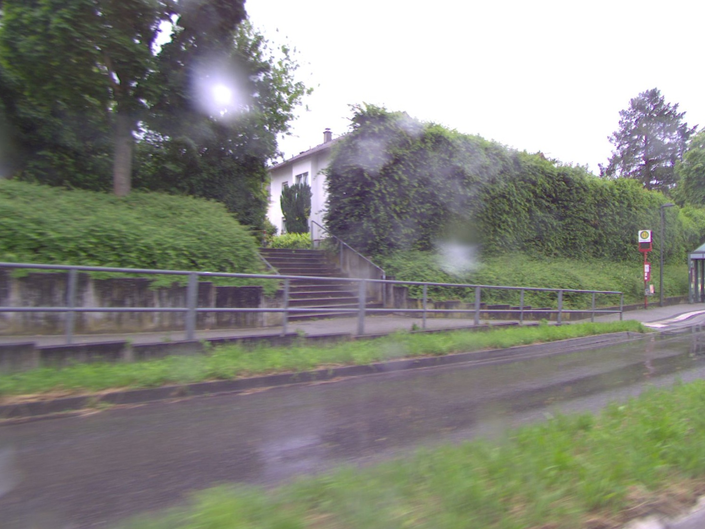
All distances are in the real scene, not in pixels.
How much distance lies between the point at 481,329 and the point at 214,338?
558cm

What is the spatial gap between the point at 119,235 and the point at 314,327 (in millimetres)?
3855

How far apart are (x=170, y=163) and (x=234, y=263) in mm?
6950

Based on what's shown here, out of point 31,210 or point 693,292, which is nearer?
point 31,210

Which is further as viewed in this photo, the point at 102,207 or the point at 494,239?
the point at 494,239

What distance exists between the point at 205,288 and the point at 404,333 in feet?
12.7

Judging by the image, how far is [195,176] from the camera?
15.9m

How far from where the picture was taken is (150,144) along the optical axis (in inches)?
605

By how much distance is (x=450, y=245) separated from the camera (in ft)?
50.9

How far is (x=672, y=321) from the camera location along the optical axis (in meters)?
14.2

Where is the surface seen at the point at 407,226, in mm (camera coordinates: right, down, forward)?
(1679, -1110, 14165)

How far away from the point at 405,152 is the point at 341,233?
302 centimetres

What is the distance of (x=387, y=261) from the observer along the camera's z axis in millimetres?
13479

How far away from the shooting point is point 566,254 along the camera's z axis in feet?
66.8

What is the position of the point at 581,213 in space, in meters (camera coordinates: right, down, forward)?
(10.28, -2.19, 20.52)

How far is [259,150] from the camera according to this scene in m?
17.1

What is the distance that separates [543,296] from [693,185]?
133 ft

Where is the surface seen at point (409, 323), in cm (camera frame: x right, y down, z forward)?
(112, 111, 912)

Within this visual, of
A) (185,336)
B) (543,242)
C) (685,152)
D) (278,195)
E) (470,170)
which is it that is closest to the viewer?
(185,336)

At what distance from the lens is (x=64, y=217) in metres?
8.77

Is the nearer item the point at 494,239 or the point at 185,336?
the point at 185,336

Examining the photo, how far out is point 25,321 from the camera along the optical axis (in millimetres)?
7675

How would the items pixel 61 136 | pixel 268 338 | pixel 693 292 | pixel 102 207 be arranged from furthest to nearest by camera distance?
pixel 693 292
pixel 61 136
pixel 102 207
pixel 268 338
